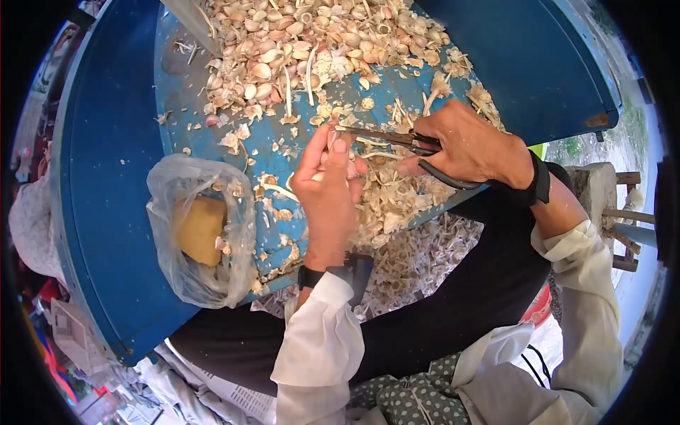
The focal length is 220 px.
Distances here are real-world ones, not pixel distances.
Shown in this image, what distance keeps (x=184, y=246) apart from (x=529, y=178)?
17.72 inches

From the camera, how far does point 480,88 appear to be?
28.4cm

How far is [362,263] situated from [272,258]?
13.8 cm

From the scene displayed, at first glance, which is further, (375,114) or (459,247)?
(459,247)

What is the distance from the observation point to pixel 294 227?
318mm

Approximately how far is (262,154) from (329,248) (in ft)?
0.606

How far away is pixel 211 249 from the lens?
0.286 metres

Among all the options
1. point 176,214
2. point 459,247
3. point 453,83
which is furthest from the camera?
point 459,247

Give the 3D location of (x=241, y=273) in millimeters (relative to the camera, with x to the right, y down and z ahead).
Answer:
(-141, 87, 280)

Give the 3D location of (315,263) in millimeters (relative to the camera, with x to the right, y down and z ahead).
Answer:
(-27, 56, 235)

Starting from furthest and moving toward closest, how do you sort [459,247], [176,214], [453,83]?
[459,247] → [453,83] → [176,214]

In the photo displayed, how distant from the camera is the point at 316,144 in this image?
0.226 metres

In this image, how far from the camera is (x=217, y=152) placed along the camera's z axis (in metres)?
0.313

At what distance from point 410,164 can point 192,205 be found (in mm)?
310

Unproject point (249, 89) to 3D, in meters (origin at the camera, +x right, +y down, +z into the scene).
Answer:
(-0.138, -0.189, 0.275)

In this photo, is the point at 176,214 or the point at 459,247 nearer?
the point at 176,214

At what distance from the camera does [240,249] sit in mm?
289

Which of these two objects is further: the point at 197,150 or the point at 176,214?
the point at 197,150

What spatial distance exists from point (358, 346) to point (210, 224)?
27.1cm

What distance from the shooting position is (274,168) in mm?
314

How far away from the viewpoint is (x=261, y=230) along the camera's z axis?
31.7 cm

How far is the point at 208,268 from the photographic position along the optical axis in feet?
0.963

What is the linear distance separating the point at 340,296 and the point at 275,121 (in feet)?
0.881
